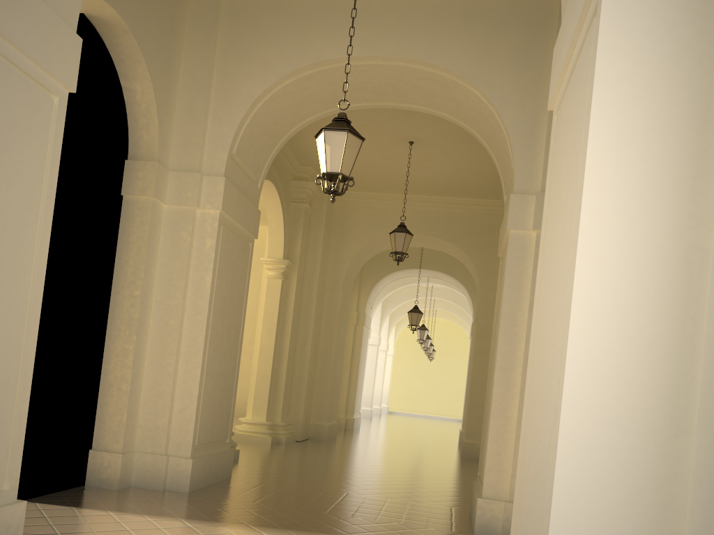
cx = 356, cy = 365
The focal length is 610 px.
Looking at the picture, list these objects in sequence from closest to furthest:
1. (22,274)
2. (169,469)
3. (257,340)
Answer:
1. (22,274)
2. (169,469)
3. (257,340)

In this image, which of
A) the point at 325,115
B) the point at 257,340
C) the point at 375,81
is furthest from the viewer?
the point at 257,340

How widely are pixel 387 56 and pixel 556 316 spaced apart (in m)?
5.71

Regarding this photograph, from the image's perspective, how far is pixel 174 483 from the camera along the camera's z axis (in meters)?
7.61

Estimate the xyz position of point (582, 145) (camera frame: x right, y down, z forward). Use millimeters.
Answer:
(1058, -1027, 2864)

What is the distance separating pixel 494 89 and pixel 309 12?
2.54 m

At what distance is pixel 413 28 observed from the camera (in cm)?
747

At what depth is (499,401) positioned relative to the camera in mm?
7105

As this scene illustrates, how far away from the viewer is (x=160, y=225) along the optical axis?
7.69 meters

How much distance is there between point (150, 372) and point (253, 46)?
4.35 meters

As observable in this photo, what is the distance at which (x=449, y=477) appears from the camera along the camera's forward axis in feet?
38.1

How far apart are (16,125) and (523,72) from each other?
18.4 ft

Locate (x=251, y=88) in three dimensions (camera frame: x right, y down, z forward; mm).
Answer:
(-1342, -3509, 7755)

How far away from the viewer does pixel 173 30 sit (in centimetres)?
754

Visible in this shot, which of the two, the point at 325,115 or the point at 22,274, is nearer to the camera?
the point at 22,274

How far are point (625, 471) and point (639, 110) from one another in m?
1.59

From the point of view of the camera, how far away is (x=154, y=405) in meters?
7.64

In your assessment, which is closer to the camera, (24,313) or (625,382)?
(625,382)

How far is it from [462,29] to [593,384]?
6288mm

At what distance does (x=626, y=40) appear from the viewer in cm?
271

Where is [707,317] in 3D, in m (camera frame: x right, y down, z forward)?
(1.48, -0.20, 2.58)

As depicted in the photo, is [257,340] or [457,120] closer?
[457,120]

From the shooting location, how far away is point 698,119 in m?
2.65
